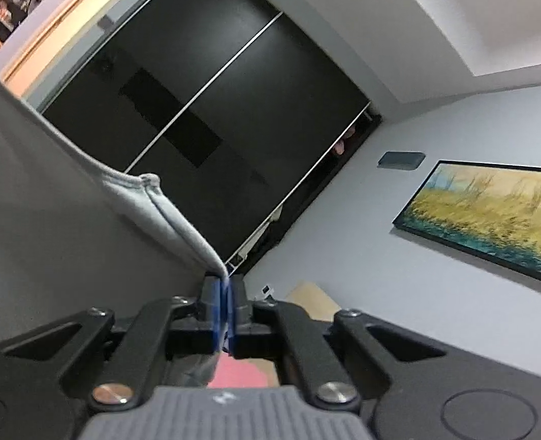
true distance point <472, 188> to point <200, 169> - 5.0 feet
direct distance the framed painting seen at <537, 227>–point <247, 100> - 5.8 feet
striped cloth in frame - no
